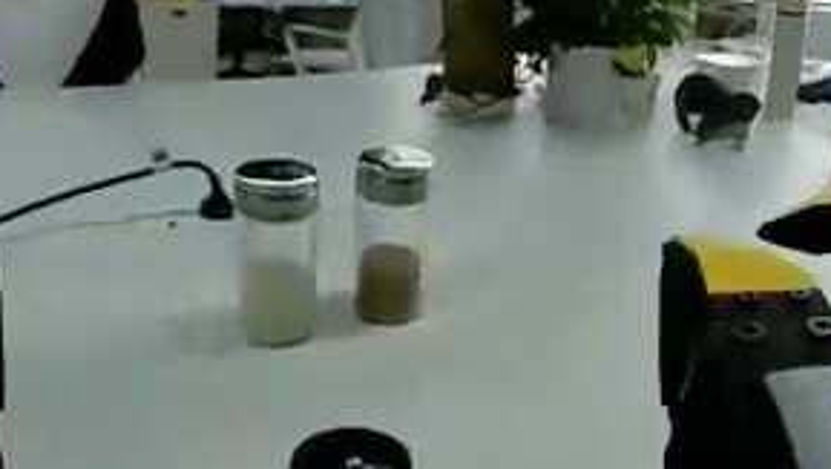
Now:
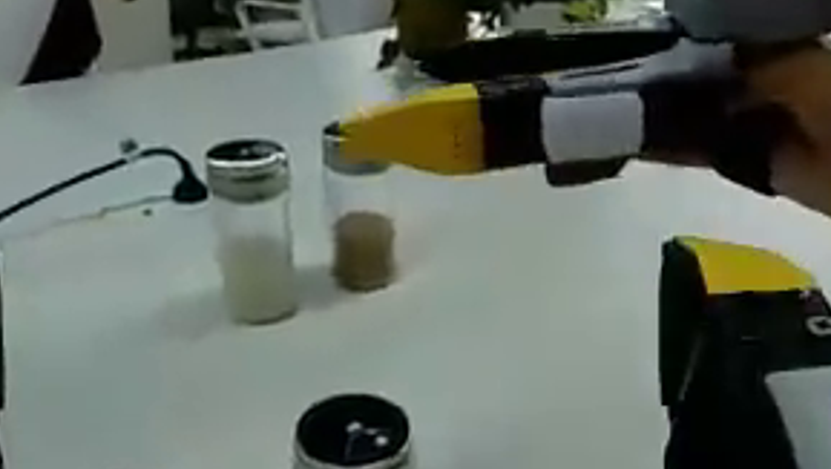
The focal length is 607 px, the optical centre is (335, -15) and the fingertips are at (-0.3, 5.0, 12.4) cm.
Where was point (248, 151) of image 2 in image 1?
[280, 170]
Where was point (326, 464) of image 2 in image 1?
out of view
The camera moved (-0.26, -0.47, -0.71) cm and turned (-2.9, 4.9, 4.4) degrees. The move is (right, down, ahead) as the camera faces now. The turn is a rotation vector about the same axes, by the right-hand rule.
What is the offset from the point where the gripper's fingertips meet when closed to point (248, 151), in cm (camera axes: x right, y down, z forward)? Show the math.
In image 1: (280, 170)
Lens distortion: small
Without the rotation = (280, 170) rotated by (2.9, -4.9, -4.4) degrees = (242, 144)
Shift in y = 144 - 151 = -7 px, too small to triangulate
Depth by eye ~ 38.2 cm
Right of the camera ~ -5.6 cm
Down from the camera ~ 10.8 cm
Offset = (right, down, depth) - fingertips = (-5.6, 10.8, 38.2) - (-0.3, 5.0, 12.4) = (-5.3, 5.8, 25.8) cm
Would the fingertips close on that exact spot? no
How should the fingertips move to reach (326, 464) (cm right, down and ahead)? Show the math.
In image 1: out of view, so can't triangulate
Depth by eye ~ 16.0 cm
Right of the camera ~ -0.3 cm
Down from the camera ~ 16.4 cm
Offset = (right, down, depth) - fingertips = (-0.3, 16.4, 16.0) - (-0.3, 5.0, 12.4) = (0.0, 11.4, 3.6) cm
Would the fingertips close on that exact spot? no
